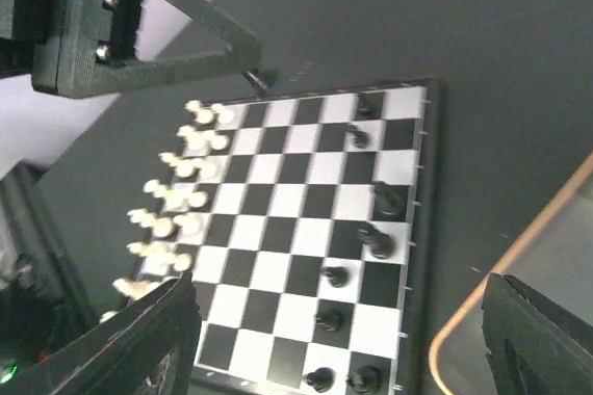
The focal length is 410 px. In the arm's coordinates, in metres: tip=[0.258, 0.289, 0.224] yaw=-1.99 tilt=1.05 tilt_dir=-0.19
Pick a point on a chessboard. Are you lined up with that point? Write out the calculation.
Chessboard: pixel (297, 213)
Where the gripper would land if it went straight down: (457, 367)
Offset right in the picture: about -0.115 m
Offset up in the picture: about 0.121 m
Picture right, in the arm's axes = (cos(yaw), sin(yaw)) = (cos(-1.99), sin(-1.99)) = (-0.407, -0.913)
Picture up, in the arm's axes = (-sin(yaw), cos(yaw)) = (0.913, -0.407)
Move = offset right * picture right + offset up * picture up = -0.115 * (-0.407, -0.913) + 0.121 * (0.913, -0.407) = (0.157, 0.056) m
Goal = tip + move = (0.258, 0.289) + (0.157, 0.056) = (0.415, 0.345) m
Length of the move = sqrt(0.157^2 + 0.056^2) = 0.167 m
Lined up (within 0.02 m)? 0.167 >= 0.02, so no
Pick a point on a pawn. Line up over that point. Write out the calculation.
Pawn: pixel (323, 378)
Where the gripper would land if it went straight down: (457, 367)
Offset right in the picture: about -0.088 m
Offset up in the picture: about -0.006 m
Picture right, in the arm's axes = (cos(yaw), sin(yaw)) = (cos(-1.99), sin(-1.99)) = (-0.407, -0.913)
Picture up, in the arm's axes = (-sin(yaw), cos(yaw)) = (0.913, -0.407)
Move = offset right * picture right + offset up * picture up = -0.088 * (-0.407, -0.913) + (-0.006) * (0.913, -0.407) = (0.030, 0.083) m
Goal = tip + move = (0.258, 0.289) + (0.030, 0.083) = (0.288, 0.372) m
Length of the move = sqrt(0.030^2 + 0.083^2) = 0.088 m
Lined up before the move (within 0.02 m)? 0.088 >= 0.02, so no
